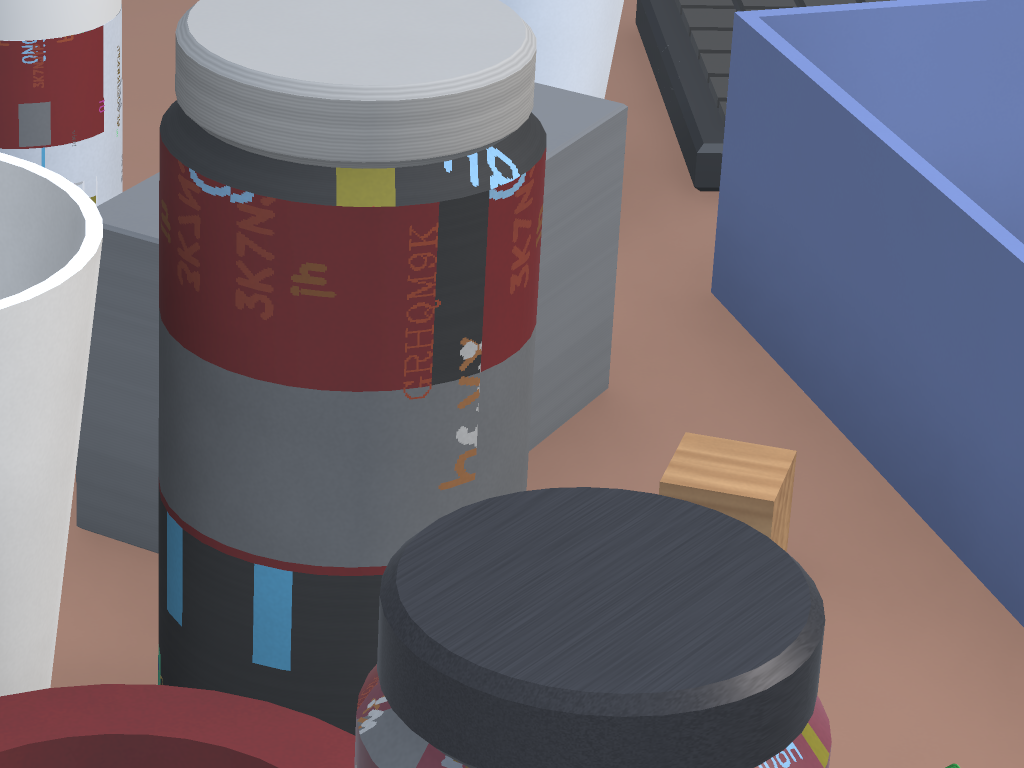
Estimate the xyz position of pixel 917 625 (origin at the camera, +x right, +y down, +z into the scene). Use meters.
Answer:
(0.085, 0.050, 0.681)

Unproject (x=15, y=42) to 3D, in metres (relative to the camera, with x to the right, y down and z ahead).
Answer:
(-0.110, -0.076, 0.722)

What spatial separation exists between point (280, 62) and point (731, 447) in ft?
0.597

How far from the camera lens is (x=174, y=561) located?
0.598 meters

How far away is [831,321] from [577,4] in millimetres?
123

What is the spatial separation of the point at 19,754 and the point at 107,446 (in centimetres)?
15.9

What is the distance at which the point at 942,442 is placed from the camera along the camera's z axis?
27.95 inches

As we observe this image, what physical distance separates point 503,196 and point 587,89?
0.293m

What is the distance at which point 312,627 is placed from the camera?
1.916ft

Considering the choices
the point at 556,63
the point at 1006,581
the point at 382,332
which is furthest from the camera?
the point at 556,63

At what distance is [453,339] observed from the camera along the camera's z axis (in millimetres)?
565

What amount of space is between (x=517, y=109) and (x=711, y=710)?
0.190 meters

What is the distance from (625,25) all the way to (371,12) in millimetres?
434

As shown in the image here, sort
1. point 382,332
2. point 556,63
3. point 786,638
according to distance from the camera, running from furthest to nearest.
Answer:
point 556,63 → point 382,332 → point 786,638

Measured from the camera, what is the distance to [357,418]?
56.5 centimetres

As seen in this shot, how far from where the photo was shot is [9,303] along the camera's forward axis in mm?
538

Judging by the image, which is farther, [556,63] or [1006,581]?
[556,63]

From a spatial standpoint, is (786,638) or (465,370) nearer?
(786,638)

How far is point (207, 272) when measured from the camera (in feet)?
1.849

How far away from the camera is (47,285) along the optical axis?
545mm

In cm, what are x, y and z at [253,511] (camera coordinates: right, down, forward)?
(-4.6, 2.3, 57.7)

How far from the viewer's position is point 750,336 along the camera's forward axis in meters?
0.805
